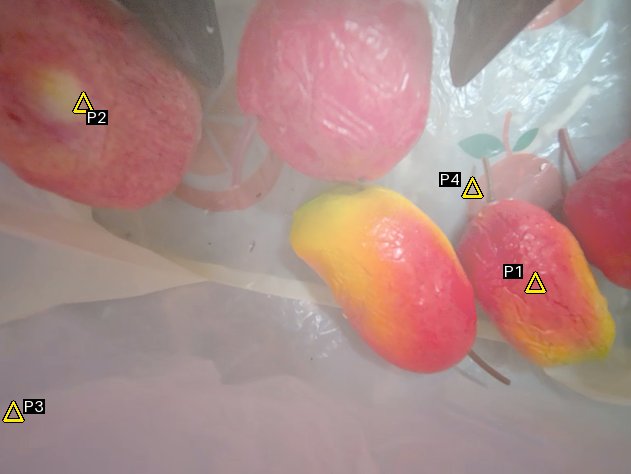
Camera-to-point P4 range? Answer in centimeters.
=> 11.9
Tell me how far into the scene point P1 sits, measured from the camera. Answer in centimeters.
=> 9.3
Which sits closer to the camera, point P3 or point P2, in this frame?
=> point P2
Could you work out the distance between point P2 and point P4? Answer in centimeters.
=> 14.0
